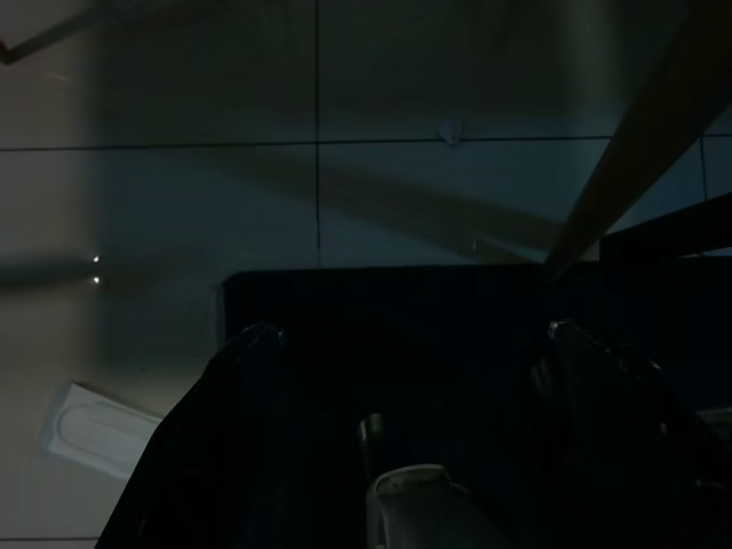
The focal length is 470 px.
1. Compare the depth of the point at (x=557, y=331) and the point at (x=120, y=292). Which is farther? Tell me briefly.
the point at (x=120, y=292)
2. What's the camera depth reading for the point at (x=514, y=231)? Tell me briefly.
Estimated at 650 mm.
3. What depth would a depth sensor at the camera report for the point at (x=660, y=81)? Tell me briefly.
248 mm, roughly.
4. Based on this photo, what's the distance between the point at (x=120, y=292) and the point at (x=706, y=158)? Tell me briefly.
Looks like 849 mm.
